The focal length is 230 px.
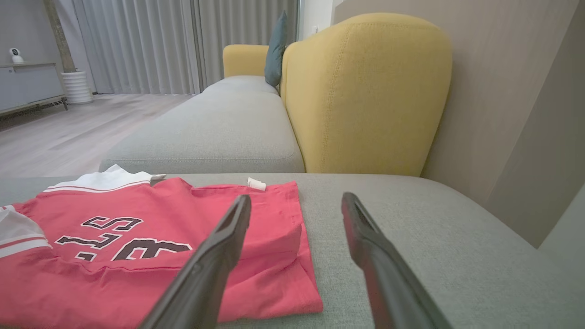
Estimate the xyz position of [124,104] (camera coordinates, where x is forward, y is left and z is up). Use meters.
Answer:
(2.642, 2.007, 0.931)

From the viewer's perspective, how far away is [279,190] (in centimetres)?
35.0

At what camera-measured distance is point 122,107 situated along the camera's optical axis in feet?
8.239

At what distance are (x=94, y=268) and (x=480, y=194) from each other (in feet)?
2.101

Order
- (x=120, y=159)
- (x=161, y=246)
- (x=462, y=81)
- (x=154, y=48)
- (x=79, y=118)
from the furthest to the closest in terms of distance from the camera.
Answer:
(x=154, y=48) → (x=79, y=118) → (x=120, y=159) → (x=462, y=81) → (x=161, y=246)

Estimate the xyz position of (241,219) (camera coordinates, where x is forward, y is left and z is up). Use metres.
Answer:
(0.094, 0.022, -0.015)

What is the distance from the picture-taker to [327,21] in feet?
5.373

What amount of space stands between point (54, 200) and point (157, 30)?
12.234 feet

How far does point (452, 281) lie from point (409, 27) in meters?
0.482

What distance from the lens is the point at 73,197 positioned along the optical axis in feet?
1.022

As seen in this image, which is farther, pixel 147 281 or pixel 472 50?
pixel 472 50

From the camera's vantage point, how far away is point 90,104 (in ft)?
8.553

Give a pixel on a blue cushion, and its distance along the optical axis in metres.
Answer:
(276,50), 1.614 metres

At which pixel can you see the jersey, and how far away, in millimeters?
[136, 256], 232 millimeters

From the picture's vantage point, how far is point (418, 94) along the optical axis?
0.493m

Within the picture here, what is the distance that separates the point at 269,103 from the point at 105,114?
2.106 m

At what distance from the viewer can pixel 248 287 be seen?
19.0 centimetres

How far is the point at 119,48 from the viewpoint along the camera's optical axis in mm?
3028

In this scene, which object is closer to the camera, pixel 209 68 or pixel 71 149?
pixel 71 149
